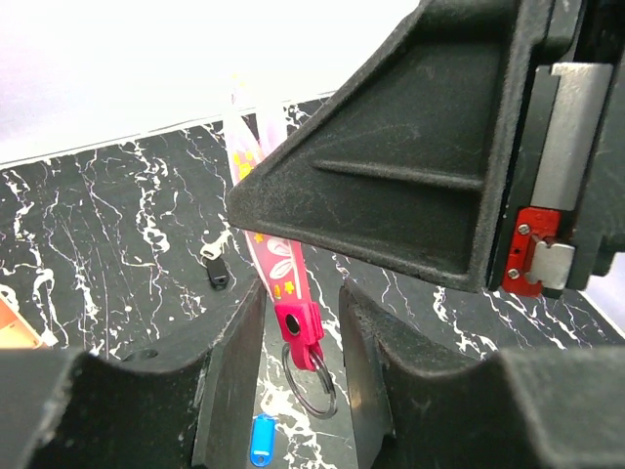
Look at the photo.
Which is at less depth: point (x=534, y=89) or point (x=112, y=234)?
point (x=534, y=89)
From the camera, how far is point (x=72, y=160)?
0.524m
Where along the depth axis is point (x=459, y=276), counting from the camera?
0.091m
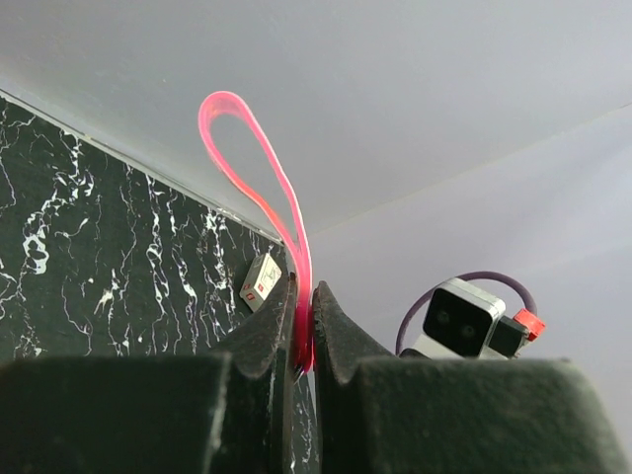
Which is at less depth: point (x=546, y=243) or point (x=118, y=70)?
point (x=118, y=70)
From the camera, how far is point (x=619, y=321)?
0.625m
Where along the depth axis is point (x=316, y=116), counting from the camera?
0.615m
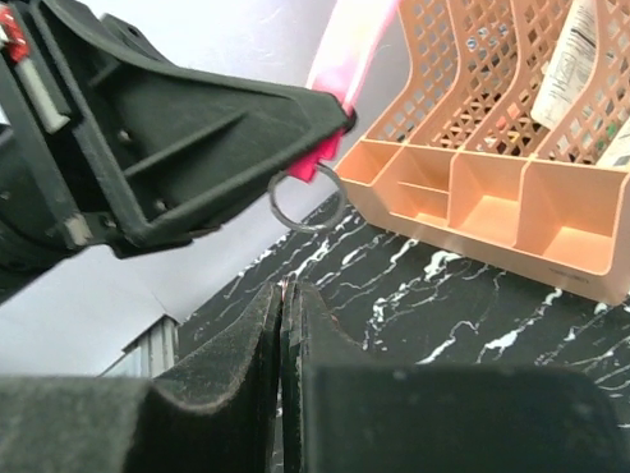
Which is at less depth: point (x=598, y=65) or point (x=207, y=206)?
point (x=207, y=206)
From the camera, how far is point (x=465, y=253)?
0.510m
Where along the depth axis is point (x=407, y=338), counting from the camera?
0.494m
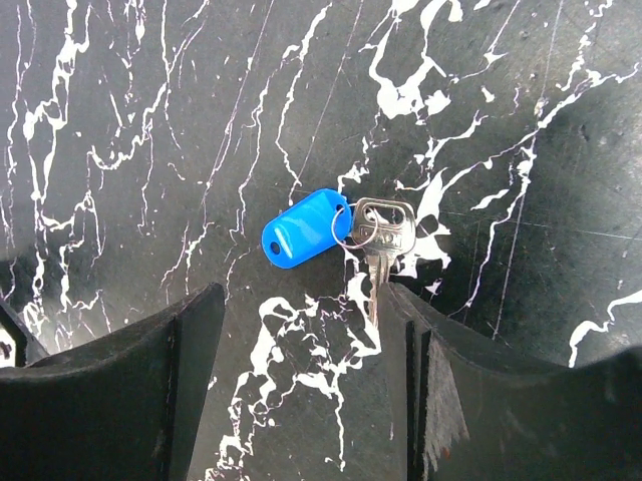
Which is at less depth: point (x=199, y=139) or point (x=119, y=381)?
point (x=119, y=381)
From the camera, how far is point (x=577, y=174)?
0.113m
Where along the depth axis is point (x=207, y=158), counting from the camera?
0.185m
